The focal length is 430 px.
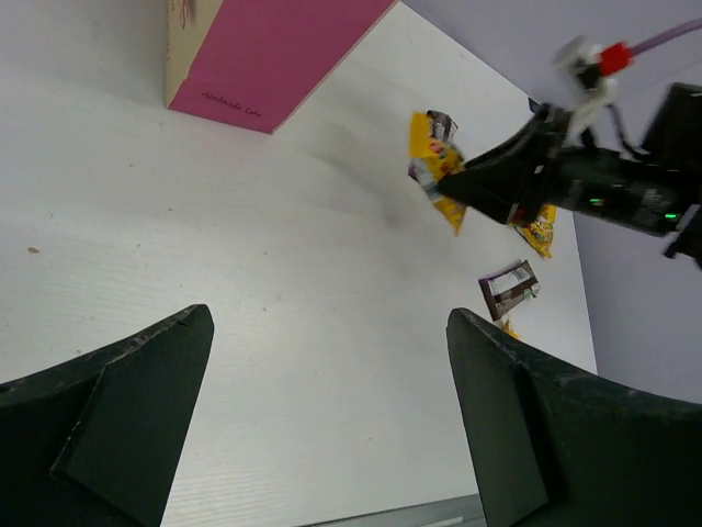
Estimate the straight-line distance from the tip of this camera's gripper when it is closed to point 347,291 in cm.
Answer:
32.2

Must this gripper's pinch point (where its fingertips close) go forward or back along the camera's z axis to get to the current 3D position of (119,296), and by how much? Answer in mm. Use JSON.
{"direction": "forward", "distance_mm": 186}

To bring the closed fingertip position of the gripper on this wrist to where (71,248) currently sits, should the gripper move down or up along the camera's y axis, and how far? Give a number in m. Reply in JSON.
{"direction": "up", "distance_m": 0.031}

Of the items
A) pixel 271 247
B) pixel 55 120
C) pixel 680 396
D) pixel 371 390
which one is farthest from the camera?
pixel 680 396

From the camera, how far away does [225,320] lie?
1.256 feet

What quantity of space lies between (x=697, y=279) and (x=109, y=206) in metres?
0.883

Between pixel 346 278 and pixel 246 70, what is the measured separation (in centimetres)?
22.7

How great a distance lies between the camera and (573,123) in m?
0.344

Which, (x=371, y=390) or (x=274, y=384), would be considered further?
(x=371, y=390)

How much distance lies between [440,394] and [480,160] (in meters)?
0.278

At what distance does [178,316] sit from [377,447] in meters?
0.374

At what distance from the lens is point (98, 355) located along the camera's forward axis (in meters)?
0.098

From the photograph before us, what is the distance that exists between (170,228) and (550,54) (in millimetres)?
741

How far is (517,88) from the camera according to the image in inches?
32.77

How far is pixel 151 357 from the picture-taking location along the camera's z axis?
0.349 ft

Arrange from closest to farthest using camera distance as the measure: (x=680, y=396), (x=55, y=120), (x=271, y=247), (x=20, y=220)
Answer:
(x=20, y=220)
(x=55, y=120)
(x=271, y=247)
(x=680, y=396)

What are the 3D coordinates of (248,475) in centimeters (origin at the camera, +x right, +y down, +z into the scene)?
(-8.0, 17.6, 36.3)

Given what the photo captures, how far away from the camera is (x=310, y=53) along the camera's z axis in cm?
34.3

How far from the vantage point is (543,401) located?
77mm

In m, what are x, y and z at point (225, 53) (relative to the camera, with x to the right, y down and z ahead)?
(-0.092, -0.168, 0.335)

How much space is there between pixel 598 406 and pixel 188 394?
109 millimetres

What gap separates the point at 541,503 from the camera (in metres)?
0.079

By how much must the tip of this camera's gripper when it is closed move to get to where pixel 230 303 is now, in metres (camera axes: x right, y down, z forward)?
(-0.096, 0.016, 0.240)

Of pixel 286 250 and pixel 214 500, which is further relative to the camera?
pixel 286 250

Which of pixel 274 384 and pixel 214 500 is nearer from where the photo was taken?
pixel 214 500

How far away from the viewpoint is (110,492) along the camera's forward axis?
8.8cm

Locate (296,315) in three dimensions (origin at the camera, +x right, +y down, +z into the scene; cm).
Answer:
(-4.5, 4.7, 42.7)
